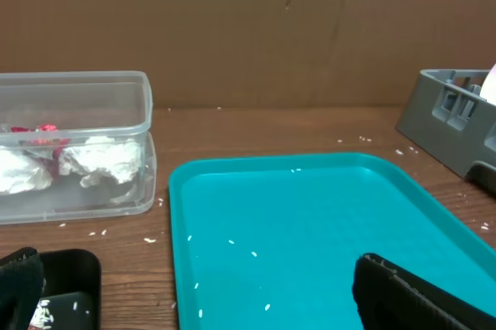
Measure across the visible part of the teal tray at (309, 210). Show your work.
Real size ≈ 30.7 cm
Edge pixels: (172, 243), (480, 239)
Size in pixels = √((480 − 172)² + (243 − 239)²) = 308 px
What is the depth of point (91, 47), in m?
0.549
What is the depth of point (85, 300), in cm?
26.2
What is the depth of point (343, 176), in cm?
43.2
